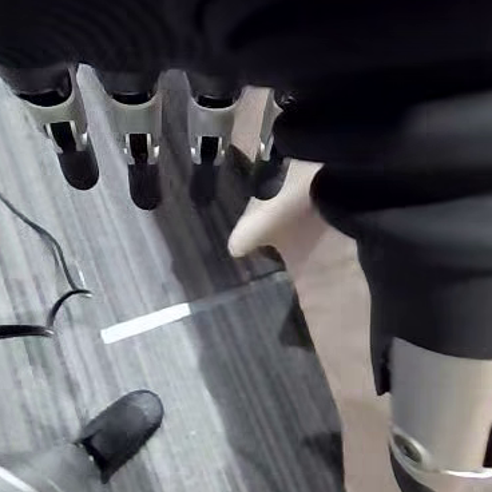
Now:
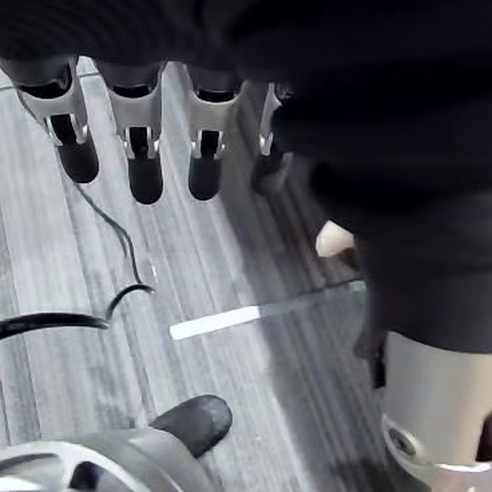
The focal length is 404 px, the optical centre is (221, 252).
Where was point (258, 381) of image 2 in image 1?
[190, 377]
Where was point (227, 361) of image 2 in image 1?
[160, 360]
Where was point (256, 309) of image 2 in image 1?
[185, 306]
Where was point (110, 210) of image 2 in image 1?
[32, 215]
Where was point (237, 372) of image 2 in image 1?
[169, 370]
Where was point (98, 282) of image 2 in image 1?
[21, 291]
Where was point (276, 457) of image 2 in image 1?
[210, 448]
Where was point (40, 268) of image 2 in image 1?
out of view
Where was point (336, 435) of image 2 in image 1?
[266, 420]
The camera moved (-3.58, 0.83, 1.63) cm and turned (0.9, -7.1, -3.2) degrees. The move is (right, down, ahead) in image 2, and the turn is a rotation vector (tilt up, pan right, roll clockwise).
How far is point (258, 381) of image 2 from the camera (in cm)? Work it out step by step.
Match in image 1: (190, 377)
Lens distortion: small
Corrected for the turn = (190, 377) rotated by (-0.9, 7.1, 3.2) degrees = (233, 383)
Shift in x = 233 − 258 = -25 px
Pixels from centre = 233 − 221 = 12 px
Depth = (focal length × move right − pixels from centre × move ahead) ÷ shift = (404 × (-3.58) − 12 × 1.63) ÷ (-25) = (-1446.32 − 19.56) ÷ (-25) = -1465.88 ÷ (-25) = 58.6 cm
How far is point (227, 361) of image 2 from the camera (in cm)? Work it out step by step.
Match in image 1: (160, 360)
Lens distortion: small
Corrected for the turn = (160, 360) rotated by (-0.9, 7.1, 3.2) degrees = (204, 363)
Shift in x = 204 − 227 = -23 px
Pixels from centre = 204 − 221 = -17 px
Depth = (focal length × move right − pixels from centre × move ahead) ÷ shift = (404 × (-3.58) − (-17) × 1.63) ÷ (-23) = (-1446.32 − (-27.71)) ÷ (-23) = -1418.61 ÷ (-23) = 61.7 cm
